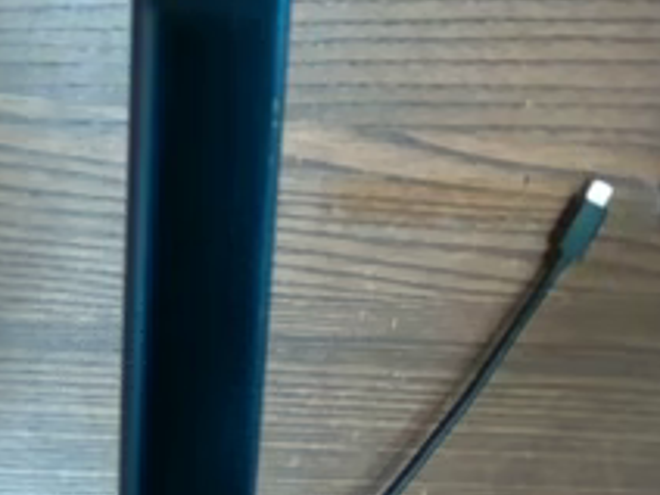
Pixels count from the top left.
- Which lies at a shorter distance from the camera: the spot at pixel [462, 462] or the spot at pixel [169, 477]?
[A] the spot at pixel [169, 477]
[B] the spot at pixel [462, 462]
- [A]
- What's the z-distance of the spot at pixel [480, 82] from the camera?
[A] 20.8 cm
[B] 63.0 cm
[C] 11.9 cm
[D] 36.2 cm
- [D]
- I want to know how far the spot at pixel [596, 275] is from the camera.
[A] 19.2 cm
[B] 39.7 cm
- [B]
